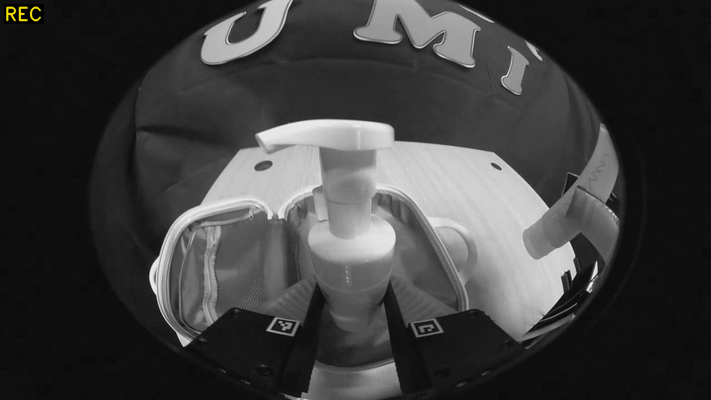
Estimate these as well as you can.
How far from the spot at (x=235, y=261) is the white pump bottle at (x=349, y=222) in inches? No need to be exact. 10
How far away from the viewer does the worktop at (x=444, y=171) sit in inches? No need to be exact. 19
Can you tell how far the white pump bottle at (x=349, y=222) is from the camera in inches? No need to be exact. 3
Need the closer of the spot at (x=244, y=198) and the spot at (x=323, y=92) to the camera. spot at (x=244, y=198)
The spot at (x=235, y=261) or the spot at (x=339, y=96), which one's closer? spot at (x=235, y=261)
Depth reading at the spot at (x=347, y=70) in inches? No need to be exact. 13
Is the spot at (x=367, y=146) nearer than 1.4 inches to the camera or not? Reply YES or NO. NO
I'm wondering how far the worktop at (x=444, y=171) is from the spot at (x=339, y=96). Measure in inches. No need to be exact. 16
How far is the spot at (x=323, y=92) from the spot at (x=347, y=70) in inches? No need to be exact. 4
